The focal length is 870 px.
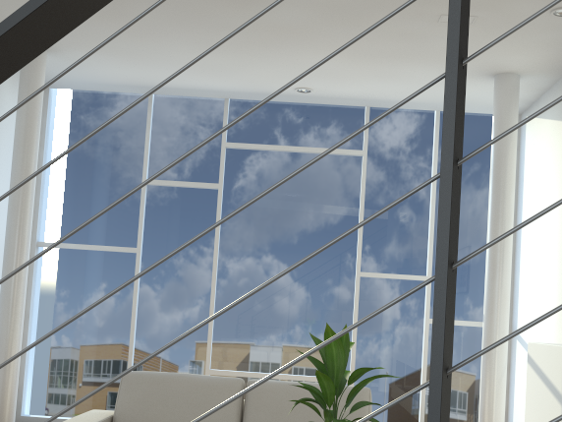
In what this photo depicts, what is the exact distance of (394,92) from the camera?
5.80m

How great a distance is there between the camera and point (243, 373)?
6026 millimetres

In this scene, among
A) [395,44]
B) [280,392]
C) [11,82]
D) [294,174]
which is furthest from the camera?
[11,82]

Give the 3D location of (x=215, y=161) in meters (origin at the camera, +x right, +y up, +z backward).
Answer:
(-0.47, 0.35, -6.23)

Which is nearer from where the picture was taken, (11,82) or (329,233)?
(11,82)

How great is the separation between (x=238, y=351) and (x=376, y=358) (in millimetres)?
970

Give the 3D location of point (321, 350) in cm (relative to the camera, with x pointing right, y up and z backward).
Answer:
(14, -49, -307)

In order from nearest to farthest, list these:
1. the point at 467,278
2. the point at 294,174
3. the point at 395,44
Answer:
the point at 294,174
the point at 395,44
the point at 467,278

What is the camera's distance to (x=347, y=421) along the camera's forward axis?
2.83 m

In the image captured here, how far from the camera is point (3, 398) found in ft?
16.5

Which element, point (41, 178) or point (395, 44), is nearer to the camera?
point (395, 44)

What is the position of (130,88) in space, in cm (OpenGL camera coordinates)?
(-106, 86, -614)

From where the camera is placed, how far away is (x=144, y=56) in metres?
5.34

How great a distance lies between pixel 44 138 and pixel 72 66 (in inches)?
228

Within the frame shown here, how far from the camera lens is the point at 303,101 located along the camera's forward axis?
6.20 metres

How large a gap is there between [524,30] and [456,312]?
2305 millimetres

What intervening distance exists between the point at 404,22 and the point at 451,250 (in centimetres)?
404

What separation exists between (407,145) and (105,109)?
7.14ft

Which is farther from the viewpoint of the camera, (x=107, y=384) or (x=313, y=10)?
(x=313, y=10)

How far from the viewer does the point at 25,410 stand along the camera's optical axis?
6055 mm

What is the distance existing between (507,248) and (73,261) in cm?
301

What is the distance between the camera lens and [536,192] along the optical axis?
5.58 m

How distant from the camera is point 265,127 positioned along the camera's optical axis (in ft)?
20.5
